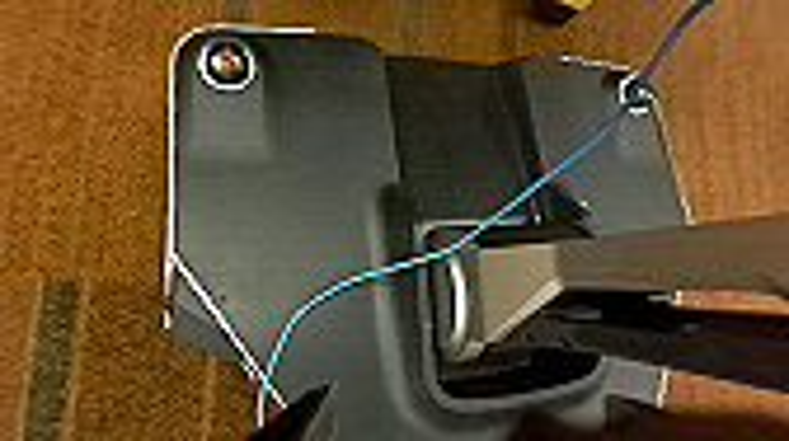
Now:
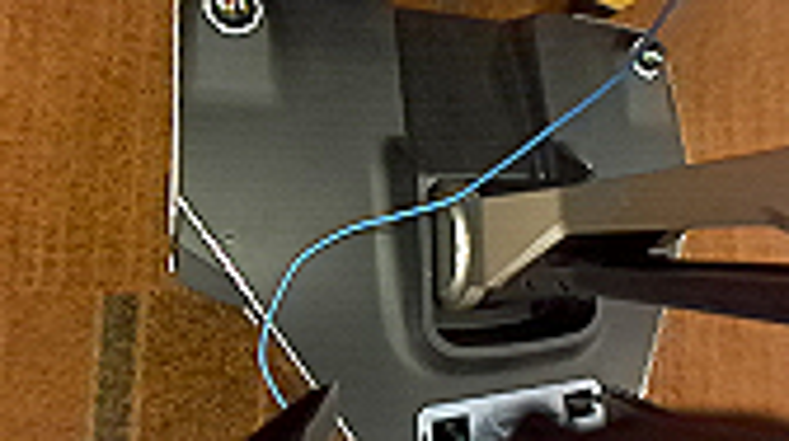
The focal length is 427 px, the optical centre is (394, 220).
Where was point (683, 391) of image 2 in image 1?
hidden
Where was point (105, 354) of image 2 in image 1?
[41, 344]
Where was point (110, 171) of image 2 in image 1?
[58, 154]
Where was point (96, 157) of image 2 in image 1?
[44, 140]
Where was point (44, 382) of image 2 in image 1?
out of view
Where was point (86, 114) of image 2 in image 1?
[37, 97]
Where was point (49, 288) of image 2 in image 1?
out of view
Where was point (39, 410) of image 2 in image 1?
out of view
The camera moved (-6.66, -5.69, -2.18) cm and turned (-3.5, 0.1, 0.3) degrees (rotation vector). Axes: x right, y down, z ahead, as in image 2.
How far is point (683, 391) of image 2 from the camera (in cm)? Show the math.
Match in image 1: hidden, so can't triangulate
Depth: about 94.1 cm
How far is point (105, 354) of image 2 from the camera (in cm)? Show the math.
Match in image 1: (41, 344)
Lens distortion: small
With the camera's turn undone = (41, 344) rotated by (3.5, -0.1, -0.3) degrees = (46, 318)
Parallax in x = 46 - 105 = -59 px
Pixels from centre = 46 - 394 = -348 px
Depth = (focal length * move right - pixels from centre * move ahead) / parallax = (427 * (-6.66) - (-348) * (-2.18)) / (-59) = (-2843.82 - 758.64) / (-59) = -3602.46 / (-59) = 61.1 cm
